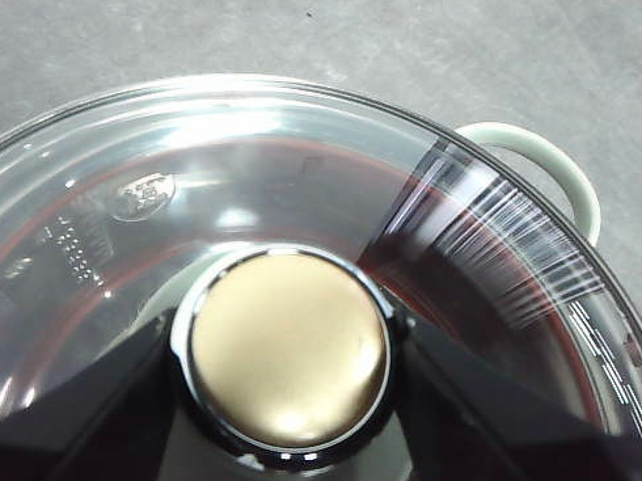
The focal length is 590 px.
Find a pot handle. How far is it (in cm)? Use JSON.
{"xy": [550, 159], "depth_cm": 24.5}
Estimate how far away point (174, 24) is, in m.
0.42
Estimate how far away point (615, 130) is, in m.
0.41
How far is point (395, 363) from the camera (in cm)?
11.7
